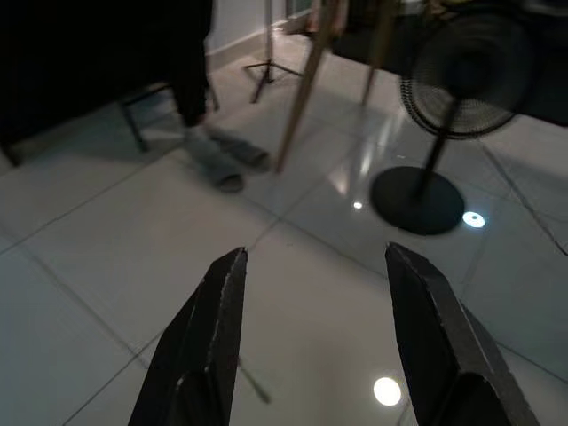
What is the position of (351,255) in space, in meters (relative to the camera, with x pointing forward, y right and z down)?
(1.065, 0.179, 0.131)

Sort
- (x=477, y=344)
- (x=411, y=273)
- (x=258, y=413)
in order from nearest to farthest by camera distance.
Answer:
1. (x=477, y=344)
2. (x=411, y=273)
3. (x=258, y=413)

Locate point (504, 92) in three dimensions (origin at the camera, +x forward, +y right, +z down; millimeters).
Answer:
(896, 521, -282)

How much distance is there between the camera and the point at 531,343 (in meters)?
0.888

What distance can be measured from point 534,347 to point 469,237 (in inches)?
13.11

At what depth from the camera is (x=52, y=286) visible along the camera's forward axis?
3.272ft

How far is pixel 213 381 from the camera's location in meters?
0.069

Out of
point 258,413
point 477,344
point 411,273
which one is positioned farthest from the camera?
point 258,413

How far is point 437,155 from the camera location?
110.2 cm

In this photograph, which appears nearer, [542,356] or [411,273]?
[411,273]

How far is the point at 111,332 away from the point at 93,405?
0.163 meters

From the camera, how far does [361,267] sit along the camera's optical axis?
3.397 feet

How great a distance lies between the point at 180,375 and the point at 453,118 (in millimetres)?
1026

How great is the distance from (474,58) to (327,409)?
88.3 cm

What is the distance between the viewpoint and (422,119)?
0.993 metres

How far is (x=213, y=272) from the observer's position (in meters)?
0.096

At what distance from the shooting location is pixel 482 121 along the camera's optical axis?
3.040 ft

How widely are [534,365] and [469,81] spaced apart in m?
0.692

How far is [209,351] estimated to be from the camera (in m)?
0.070

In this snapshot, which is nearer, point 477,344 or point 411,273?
point 477,344

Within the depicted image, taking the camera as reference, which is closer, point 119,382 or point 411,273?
point 411,273

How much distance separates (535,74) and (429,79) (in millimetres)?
228

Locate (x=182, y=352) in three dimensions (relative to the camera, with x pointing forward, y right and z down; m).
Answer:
(0.071, -0.021, 0.028)
